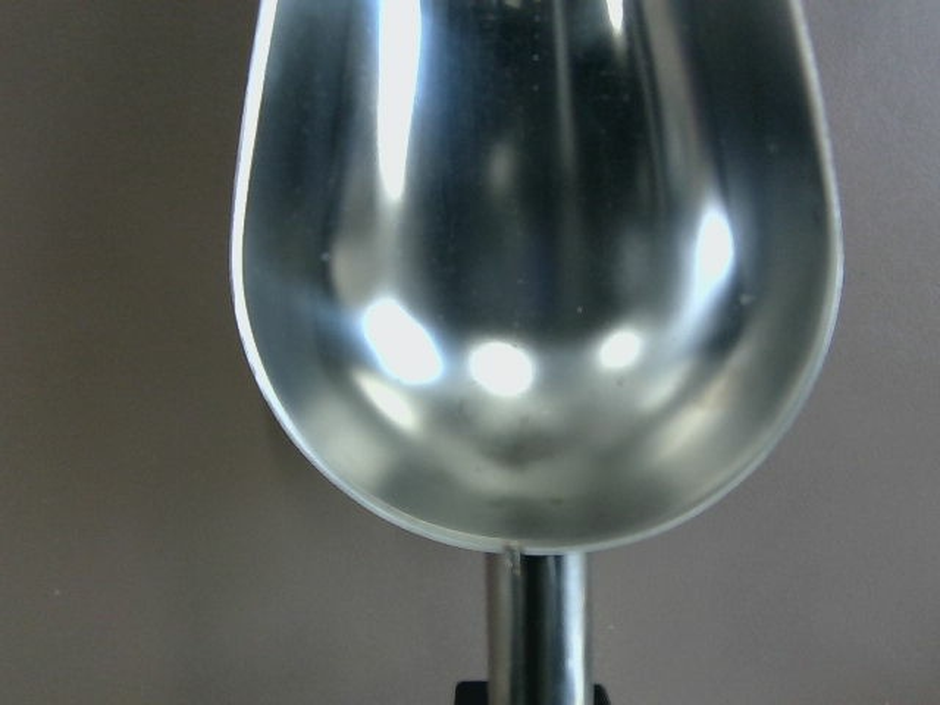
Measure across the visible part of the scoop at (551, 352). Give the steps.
Physical span ≈ 10.6 cm
Opposite edges: (247, 352), (824, 352)
Span in pixels = 824 - 247 = 577 px
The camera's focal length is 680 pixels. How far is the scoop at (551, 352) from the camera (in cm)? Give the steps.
Distance from the camera = focal length * physical span / span in pixels = 680 * 10.6 / 577 = 12.5 cm
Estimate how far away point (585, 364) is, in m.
0.13
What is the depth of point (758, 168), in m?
0.13
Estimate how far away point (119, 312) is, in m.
0.16
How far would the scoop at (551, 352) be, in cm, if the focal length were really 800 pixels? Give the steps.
Distance from the camera = focal length * physical span / span in pixels = 800 * 10.6 / 577 = 14.7 cm
